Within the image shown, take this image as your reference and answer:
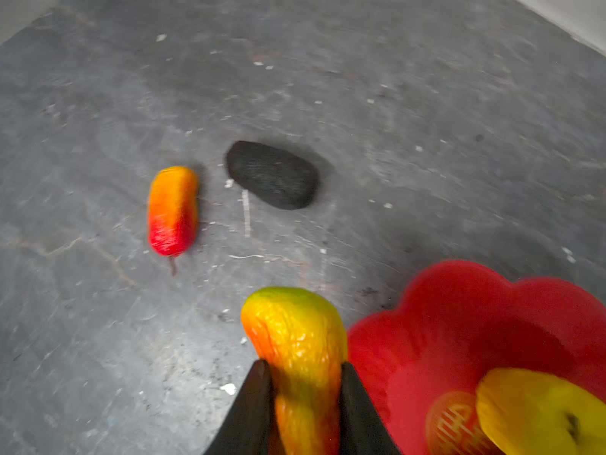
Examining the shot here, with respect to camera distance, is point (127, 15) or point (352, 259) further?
point (127, 15)

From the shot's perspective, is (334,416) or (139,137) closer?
(334,416)

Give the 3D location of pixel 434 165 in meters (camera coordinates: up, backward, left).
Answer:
(0.060, -0.258, -0.135)

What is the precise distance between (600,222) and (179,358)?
1.357 feet

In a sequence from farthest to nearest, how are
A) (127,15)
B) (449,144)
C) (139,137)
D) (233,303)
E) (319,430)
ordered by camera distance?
(127,15) > (139,137) > (449,144) > (233,303) > (319,430)

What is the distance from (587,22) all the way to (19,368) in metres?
0.674

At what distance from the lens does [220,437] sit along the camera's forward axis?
0.062 meters

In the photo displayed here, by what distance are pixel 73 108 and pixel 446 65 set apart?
17.04 inches

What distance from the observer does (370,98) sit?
279 millimetres

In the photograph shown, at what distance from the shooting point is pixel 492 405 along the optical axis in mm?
170

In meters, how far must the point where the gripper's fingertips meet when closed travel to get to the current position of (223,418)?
0.177

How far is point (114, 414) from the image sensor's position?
8.97 inches

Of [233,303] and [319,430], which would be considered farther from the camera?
[233,303]

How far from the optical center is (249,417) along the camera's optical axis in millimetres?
66

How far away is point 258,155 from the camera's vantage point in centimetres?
23.0

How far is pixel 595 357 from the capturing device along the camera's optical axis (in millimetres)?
173

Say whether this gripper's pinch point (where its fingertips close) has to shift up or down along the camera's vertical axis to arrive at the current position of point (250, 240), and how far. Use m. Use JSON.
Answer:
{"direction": "up", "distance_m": 0.037}

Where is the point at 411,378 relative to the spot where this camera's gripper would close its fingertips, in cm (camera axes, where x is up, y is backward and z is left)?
(-6.3, -10.6, -8.5)

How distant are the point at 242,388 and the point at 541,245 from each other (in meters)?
0.292

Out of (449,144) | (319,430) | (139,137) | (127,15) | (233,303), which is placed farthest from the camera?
(127,15)

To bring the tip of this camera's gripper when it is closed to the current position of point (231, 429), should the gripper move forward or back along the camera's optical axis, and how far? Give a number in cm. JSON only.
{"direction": "back", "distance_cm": 3.2}

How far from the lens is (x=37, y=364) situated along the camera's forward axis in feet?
0.793

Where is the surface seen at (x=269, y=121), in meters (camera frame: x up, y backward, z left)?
(0.109, -0.280, 0.037)

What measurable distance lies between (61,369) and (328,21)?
43.9 cm

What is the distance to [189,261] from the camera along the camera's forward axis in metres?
0.252

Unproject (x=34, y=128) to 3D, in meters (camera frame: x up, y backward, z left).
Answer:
(0.107, -0.299, 0.309)

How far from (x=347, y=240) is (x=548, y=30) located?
336 millimetres
